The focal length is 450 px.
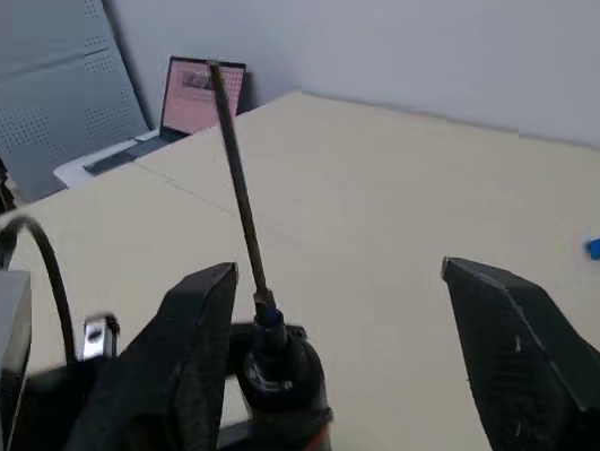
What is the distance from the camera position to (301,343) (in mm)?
167

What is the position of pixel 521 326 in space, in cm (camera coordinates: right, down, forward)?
(3.4, 1.6, 6.9)

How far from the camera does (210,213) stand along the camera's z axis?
583 millimetres

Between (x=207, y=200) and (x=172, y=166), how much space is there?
0.165 metres

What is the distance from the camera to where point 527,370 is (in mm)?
66

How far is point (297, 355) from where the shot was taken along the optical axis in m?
0.162

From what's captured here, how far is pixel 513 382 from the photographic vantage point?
0.070m

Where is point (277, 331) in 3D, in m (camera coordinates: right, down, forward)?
(-0.008, 0.037, 0.153)

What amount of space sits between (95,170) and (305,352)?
3.507 feet

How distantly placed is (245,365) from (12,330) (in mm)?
80

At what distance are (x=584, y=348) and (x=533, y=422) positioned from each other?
0.013 metres

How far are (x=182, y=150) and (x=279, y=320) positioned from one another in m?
0.688

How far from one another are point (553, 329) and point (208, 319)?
0.055m

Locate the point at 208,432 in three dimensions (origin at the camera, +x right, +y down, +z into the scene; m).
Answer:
(-0.016, 0.036, 0.075)

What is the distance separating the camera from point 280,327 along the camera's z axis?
0.154 m

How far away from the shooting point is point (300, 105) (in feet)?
2.920

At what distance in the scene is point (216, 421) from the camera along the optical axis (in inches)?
3.24

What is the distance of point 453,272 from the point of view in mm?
98
